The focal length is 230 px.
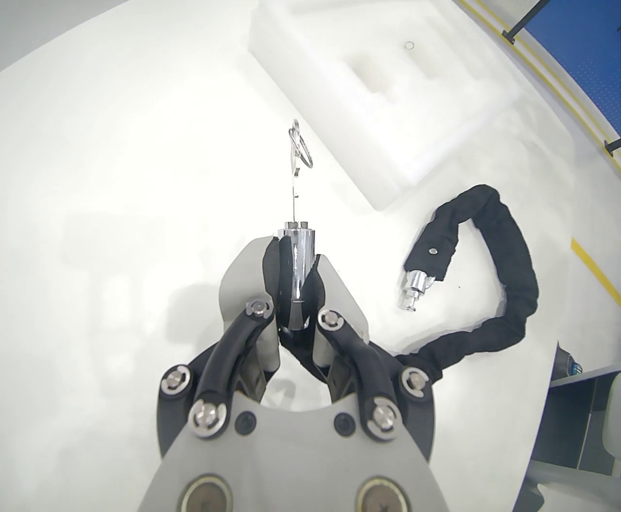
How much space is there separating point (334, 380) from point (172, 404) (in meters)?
0.051

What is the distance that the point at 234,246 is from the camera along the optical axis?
0.550 ft

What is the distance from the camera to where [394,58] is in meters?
0.223

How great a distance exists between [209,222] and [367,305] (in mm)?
139

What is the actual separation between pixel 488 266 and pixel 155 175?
32.9cm

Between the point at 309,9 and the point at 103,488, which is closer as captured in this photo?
the point at 103,488

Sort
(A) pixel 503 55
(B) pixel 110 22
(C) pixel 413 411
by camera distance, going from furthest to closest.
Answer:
(A) pixel 503 55 > (B) pixel 110 22 > (C) pixel 413 411

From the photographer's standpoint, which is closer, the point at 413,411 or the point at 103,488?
the point at 413,411

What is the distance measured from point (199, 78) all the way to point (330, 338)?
0.232 meters

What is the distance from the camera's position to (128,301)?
0.140 metres

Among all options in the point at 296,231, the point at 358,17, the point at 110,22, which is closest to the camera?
the point at 296,231

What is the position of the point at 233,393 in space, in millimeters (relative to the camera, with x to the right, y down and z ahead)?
(-18, 38, 65)

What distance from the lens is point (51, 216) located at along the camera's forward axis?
13.7 cm

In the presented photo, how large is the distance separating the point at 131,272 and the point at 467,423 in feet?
0.978

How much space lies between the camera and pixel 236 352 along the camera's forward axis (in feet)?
0.241

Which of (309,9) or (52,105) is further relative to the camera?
(309,9)

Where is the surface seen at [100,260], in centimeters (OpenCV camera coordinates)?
(-12.3, 0.0, 14.0)

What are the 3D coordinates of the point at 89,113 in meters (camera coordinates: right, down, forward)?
(-0.152, -0.108, 0.156)

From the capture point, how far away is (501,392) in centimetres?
21.6

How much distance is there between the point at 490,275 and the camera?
244 millimetres

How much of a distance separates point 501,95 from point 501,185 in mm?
117

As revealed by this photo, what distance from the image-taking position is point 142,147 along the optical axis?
0.534 ft

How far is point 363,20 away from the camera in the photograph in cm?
22.2
